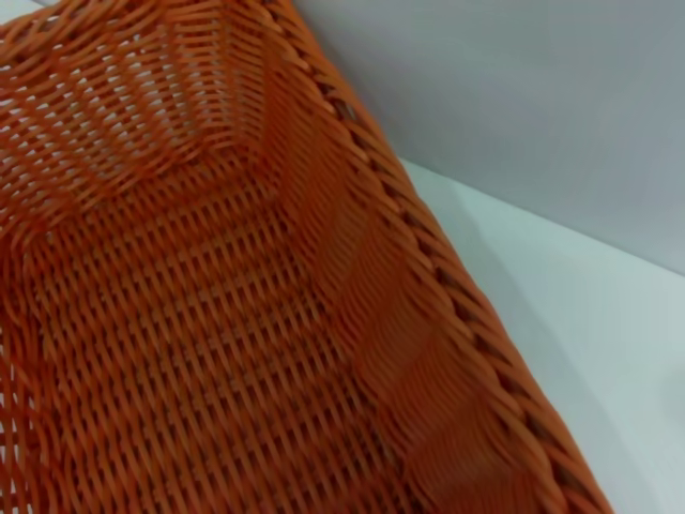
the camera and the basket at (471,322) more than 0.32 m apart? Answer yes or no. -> no
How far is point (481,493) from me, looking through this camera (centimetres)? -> I'd estimate 20.2 cm.
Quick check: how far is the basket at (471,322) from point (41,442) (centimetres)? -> That's roughly 18.3 cm.
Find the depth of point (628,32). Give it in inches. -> 7.5 in from the camera.
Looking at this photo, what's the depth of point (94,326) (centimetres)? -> Somewhere near 28.7 cm.
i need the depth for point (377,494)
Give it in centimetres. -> Somewhere near 24.3 cm.
